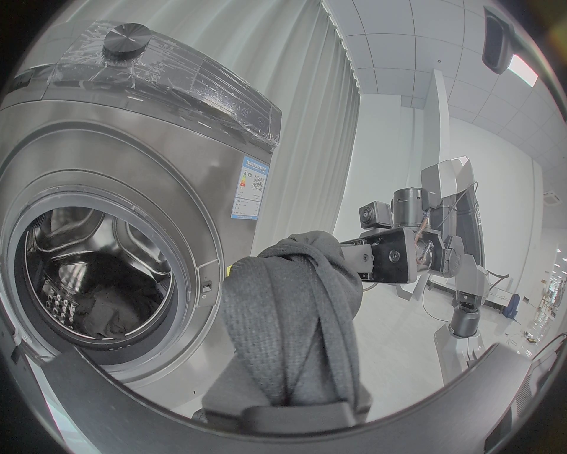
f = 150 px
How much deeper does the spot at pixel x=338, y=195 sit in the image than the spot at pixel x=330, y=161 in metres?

0.59 m

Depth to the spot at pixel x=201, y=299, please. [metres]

0.25 m

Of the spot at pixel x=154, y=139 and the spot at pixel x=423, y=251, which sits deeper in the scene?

the spot at pixel x=423, y=251

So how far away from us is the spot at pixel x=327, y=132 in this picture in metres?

1.33 m

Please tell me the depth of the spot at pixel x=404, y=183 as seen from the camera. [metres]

1.85 m

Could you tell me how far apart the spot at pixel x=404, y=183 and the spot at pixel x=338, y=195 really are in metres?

1.03 m

